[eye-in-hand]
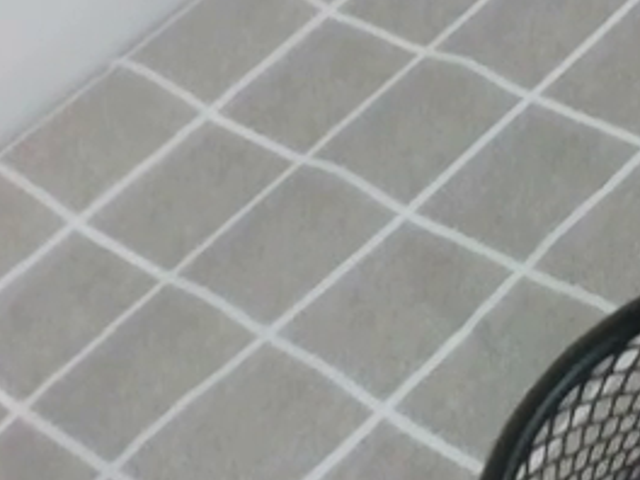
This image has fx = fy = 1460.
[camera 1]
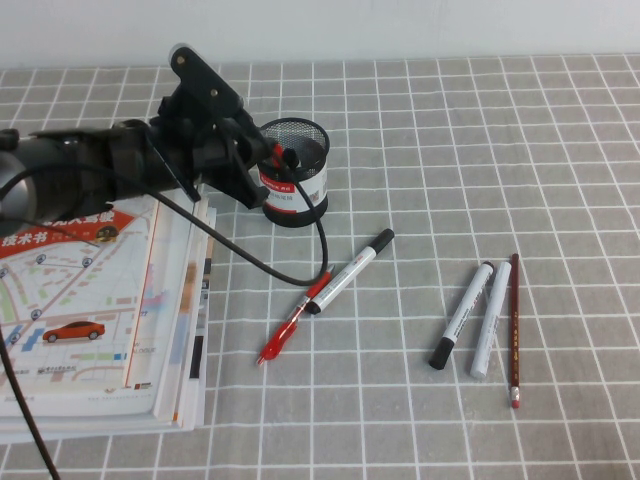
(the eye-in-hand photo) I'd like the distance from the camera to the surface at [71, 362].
About 14.2 inches.
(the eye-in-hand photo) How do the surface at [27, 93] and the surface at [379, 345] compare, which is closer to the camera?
The surface at [379, 345].
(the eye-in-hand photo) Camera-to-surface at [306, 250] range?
About 14.3 inches.
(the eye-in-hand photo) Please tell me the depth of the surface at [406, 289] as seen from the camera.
About 13.6 inches.
